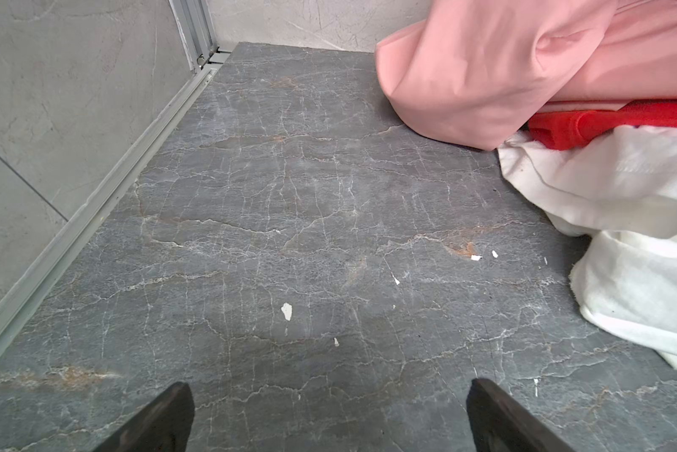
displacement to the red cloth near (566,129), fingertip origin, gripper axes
17.2 cm right, 6.3 cm up and 15.1 cm forward

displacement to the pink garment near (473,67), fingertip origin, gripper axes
9.4 cm right, 9.9 cm up and 14.7 cm forward

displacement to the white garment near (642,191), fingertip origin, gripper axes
15.7 cm right, 4.5 cm up and 7.3 cm forward

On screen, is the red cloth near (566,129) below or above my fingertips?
above

